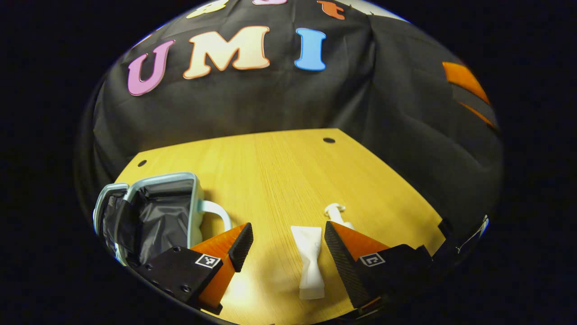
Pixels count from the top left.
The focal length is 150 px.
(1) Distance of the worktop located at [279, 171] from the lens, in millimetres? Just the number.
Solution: 404
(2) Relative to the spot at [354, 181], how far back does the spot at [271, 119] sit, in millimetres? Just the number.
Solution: 255
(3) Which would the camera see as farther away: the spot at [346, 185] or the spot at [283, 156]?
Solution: spot at [283, 156]
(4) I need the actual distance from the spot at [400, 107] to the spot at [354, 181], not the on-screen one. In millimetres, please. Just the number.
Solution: 649
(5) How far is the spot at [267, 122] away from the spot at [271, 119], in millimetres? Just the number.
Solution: 22
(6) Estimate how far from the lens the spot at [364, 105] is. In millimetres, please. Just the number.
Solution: 666
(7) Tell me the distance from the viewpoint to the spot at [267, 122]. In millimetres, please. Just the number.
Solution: 633
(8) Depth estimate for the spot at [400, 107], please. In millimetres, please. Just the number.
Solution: 573
